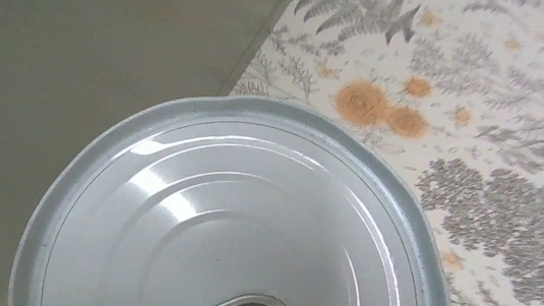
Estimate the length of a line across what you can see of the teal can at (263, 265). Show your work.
True size: about 7.6 cm
Endpoints: (13, 265), (439, 265)
Apparent size = 439 - 13 = 426 px
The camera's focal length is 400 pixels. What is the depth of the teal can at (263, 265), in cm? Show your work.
Distance = focal length * true size / apparent size = 400 * 7.6 / 426 = 7.1 cm
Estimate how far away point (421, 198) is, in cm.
31.9
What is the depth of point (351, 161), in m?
0.08
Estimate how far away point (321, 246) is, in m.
0.07
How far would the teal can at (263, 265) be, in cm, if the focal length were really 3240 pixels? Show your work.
Distance = focal length * true size / apparent size = 3240 * 7.6 / 426 = 57.8 cm
